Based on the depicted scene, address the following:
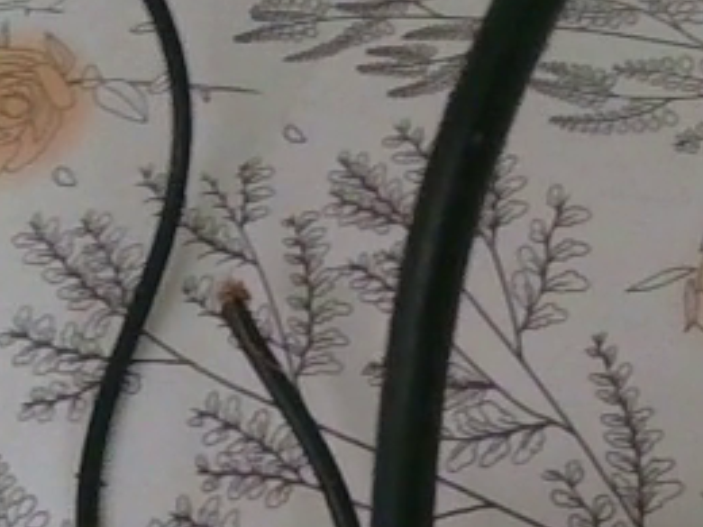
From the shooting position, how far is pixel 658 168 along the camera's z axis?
152 mm

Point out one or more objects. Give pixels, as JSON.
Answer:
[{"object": "black cable", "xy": [439, 228]}]

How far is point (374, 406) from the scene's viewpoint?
0.144 meters

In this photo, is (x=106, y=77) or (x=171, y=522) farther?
(x=106, y=77)

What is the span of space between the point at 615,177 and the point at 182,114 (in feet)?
0.220

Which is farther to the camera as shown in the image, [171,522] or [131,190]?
[131,190]

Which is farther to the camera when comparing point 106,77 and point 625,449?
point 106,77

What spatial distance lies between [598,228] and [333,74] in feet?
0.163

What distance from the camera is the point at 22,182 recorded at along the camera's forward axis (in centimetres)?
17.2

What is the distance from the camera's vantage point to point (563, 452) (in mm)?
136

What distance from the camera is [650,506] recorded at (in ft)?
0.429

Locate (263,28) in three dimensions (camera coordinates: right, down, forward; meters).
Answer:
(-0.014, -0.038, 0.177)

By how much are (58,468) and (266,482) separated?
3.1 cm

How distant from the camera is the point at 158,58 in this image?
0.584ft

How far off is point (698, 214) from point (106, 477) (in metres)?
0.091

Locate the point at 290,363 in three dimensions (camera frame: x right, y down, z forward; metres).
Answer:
(-0.009, 0.014, 0.149)

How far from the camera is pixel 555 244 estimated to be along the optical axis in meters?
0.150

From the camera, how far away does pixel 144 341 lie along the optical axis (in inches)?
6.10
